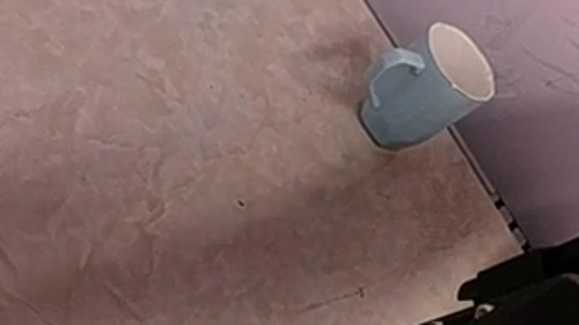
If the pale blue mug were slid straight up to the top edge of the photo, would it still be in the left half? -> no
Which way must the camera pan, right or left, for the pale blue mug to arrive at the middle of the frame? -> right
